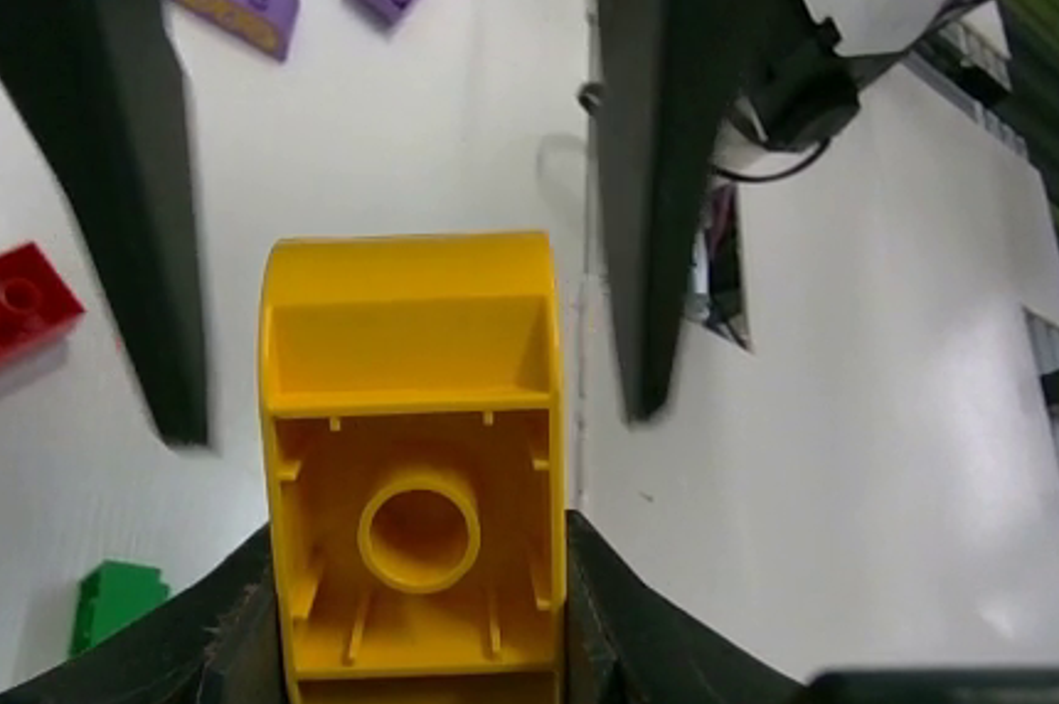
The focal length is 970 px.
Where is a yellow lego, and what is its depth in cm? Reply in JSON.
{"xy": [412, 368], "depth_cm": 10.4}
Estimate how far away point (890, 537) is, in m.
0.611
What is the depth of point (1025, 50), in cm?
357.9
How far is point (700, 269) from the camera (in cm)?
59.1
